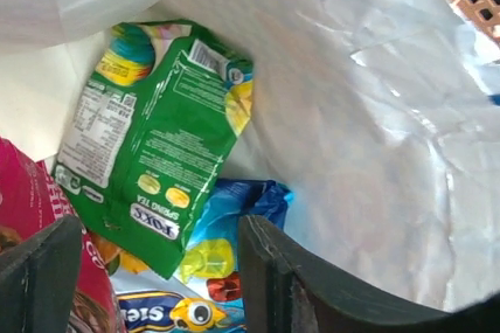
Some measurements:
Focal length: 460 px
Query: Is the tool tip left of the paper bag at x=422, y=184? (yes/no)
Result: yes
Query: How far must you still advance to be level with the paper bag at x=422, y=184, in centimeters?
Result: about 5.6 centimeters
Query: What is the fingertip distance to the green packet at x=165, y=103, in centimeters?
Result: about 19.6 centimeters
